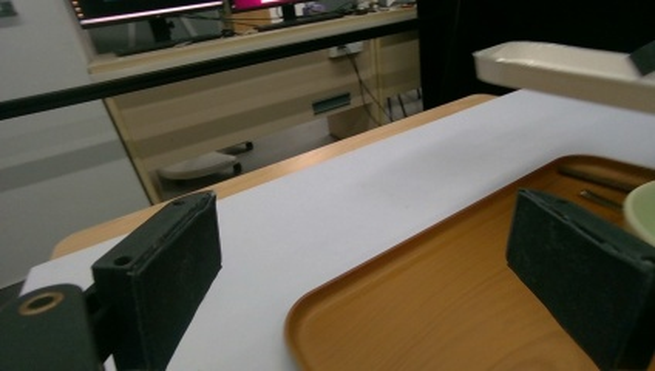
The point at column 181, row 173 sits 178 centimeters from the camera.
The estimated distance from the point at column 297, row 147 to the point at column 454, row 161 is 173 centimeters.
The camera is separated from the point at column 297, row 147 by 210 centimeters.
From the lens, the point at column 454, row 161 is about 42 centimeters away.
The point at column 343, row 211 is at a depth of 36 centimeters.
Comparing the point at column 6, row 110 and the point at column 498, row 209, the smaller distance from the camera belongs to the point at column 498, row 209.
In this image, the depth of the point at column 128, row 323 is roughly 6 centimeters.
